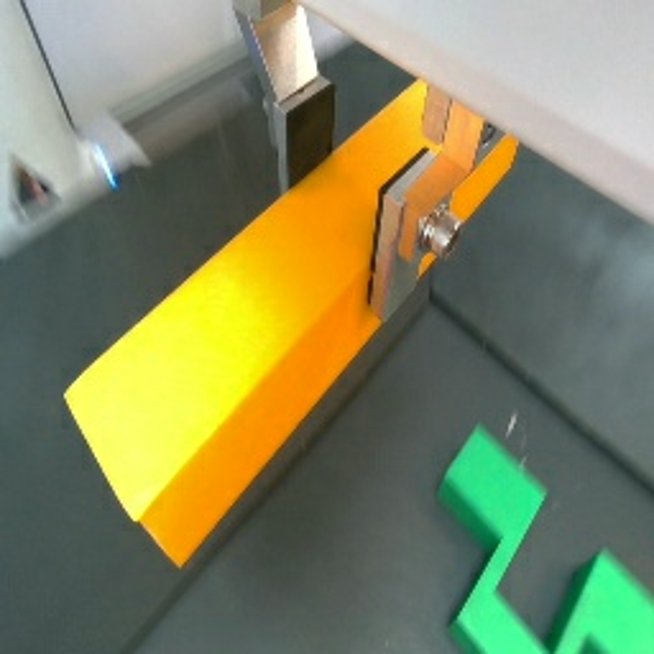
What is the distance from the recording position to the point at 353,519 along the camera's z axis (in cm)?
31.7

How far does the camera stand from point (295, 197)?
0.154m

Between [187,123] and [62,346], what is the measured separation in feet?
1.477

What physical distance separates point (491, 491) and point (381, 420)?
100mm

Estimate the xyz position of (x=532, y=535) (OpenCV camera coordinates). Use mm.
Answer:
(167, 120, 310)

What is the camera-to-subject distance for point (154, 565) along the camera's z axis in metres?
0.277

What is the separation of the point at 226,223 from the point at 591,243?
30.4 centimetres

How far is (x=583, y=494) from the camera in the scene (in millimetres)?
324

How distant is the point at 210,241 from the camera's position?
29.7 centimetres

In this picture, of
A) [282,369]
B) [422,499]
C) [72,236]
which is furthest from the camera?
[422,499]

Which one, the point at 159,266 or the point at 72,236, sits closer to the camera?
the point at 72,236

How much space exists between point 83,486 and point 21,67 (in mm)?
255

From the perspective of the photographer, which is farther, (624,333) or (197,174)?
(624,333)

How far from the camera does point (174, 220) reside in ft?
0.931

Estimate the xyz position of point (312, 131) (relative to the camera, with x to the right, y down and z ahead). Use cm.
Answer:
(-0.2, -5.7, 15.2)

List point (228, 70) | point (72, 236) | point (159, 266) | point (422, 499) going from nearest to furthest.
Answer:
point (72, 236) → point (159, 266) → point (422, 499) → point (228, 70)

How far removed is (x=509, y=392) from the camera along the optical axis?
0.370m

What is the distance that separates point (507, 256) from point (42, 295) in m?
0.370

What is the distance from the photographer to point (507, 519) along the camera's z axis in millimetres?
286

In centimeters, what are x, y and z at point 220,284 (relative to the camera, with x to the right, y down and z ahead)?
(-3.3, -1.1, 13.4)

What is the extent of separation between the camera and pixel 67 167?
1.171 feet

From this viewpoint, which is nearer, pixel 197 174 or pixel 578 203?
pixel 197 174
